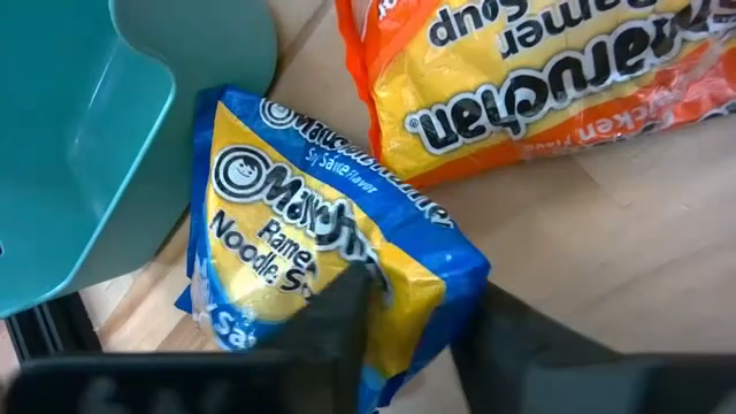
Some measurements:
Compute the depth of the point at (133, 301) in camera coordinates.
Estimated at 23.9 centimetres.
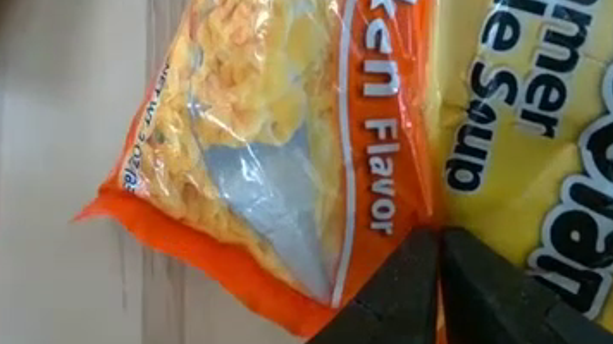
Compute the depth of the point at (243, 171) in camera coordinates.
Estimated at 10.4 centimetres.
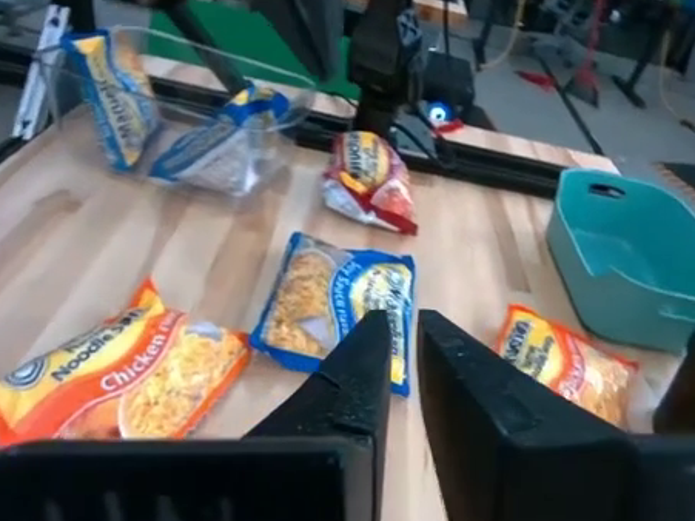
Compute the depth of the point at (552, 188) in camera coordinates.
Estimated at 65.3 centimetres.
